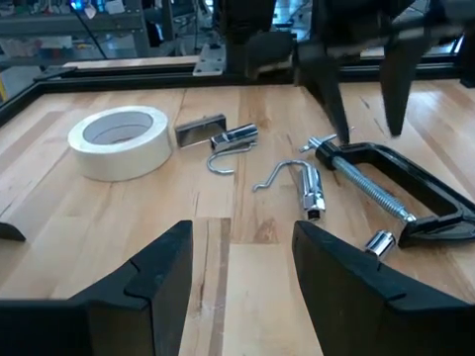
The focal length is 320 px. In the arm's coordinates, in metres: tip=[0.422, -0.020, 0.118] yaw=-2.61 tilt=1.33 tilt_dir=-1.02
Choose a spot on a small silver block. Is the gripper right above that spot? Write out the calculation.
Small silver block: at (200, 130)
Spot straight below the gripper: below the image
Error right in the image ≈ -0.042 m
Error up in the image ≈ 0.280 m
Image right, in the arm's axes = (cos(yaw), sin(yaw)) = (cos(-2.61), sin(-2.61)) = (-0.862, -0.507)
Image up, in the arm's axes = (-sin(yaw), cos(yaw)) = (0.507, -0.862)
Move = error right × image right + error up × image up = -0.042 × (-0.862, -0.507) + 0.280 × (0.507, -0.862) = (0.178, -0.220) m
Goal = tip + move = (0.422, -0.020) + (0.178, -0.220) = (0.600, -0.240) m
Distance to move = √(0.178² + (-0.220)²) = 0.283 m
Lined up (within 0.02 m)? 0.283 ≥ 0.02, so no
